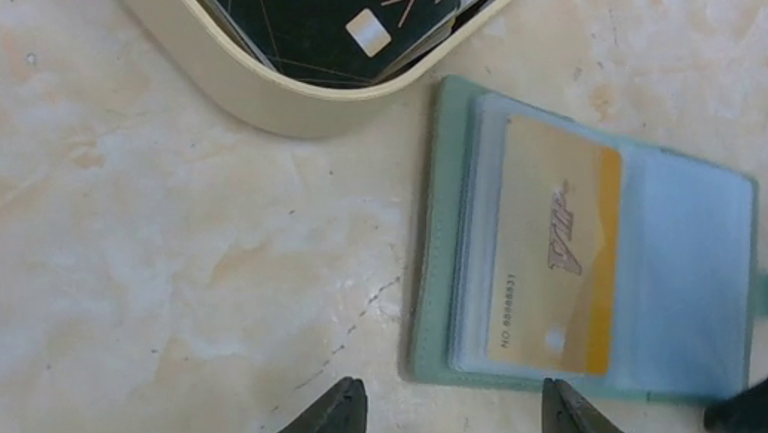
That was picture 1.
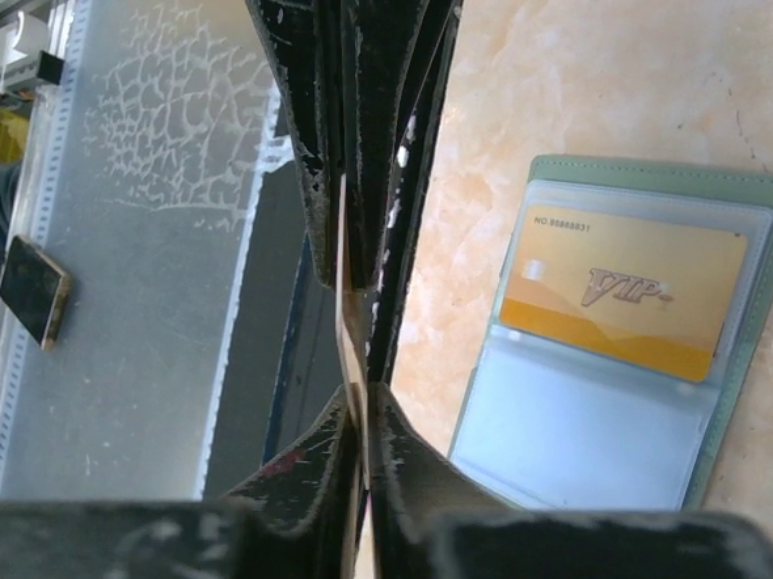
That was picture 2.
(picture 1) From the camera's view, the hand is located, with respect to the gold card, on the left.
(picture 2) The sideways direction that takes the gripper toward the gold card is right.
